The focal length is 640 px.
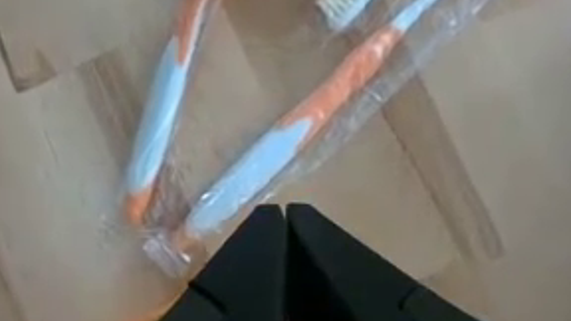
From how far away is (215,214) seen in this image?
0.238 meters

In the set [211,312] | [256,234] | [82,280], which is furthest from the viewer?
[82,280]

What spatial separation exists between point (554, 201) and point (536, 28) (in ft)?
0.215

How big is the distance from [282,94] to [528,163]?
0.095 metres

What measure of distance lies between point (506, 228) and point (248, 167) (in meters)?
0.098

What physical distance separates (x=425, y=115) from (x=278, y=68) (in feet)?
0.191

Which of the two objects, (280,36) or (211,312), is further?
(280,36)

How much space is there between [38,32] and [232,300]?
0.673 ft

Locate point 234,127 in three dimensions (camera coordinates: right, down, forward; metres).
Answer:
(-0.020, -0.013, 0.245)

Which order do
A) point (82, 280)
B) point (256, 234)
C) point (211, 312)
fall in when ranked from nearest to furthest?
point (211, 312) → point (256, 234) → point (82, 280)

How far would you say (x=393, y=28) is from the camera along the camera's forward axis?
0.805ft

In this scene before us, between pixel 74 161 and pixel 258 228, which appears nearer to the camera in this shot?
pixel 258 228

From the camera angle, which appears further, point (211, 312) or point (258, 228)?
point (258, 228)

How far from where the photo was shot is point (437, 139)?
249mm

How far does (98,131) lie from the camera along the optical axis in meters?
0.243

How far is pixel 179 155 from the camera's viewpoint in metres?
0.243

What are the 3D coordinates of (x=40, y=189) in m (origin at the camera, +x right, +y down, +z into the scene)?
(-0.093, 0.011, 0.241)

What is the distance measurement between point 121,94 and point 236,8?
0.055 metres

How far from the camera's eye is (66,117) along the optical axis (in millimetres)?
243

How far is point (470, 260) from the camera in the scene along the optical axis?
0.246 m

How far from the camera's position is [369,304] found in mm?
73

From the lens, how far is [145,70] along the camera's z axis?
0.245 meters

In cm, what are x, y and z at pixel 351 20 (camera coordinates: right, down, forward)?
(2.4, -5.3, 24.3)
